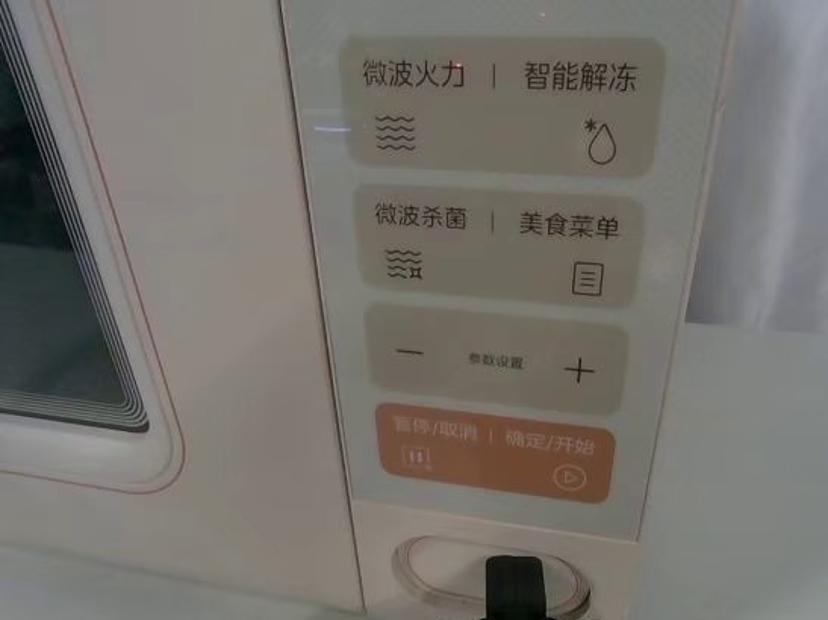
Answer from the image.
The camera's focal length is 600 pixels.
the orange key size along longest axis: 59 millimeters
closer one (the button, the orange key): The orange key
